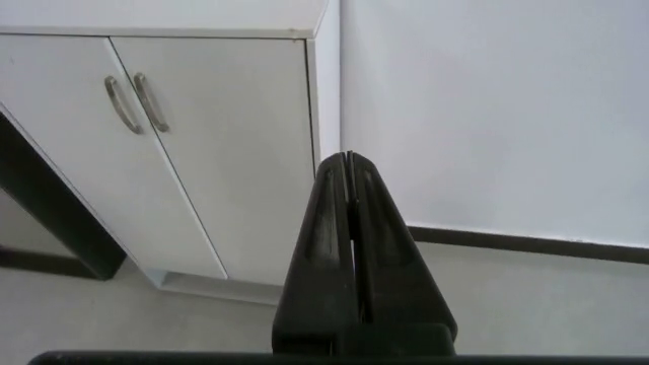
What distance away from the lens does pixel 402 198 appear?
957mm

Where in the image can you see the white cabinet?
(223, 151)

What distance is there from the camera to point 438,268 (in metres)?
0.975
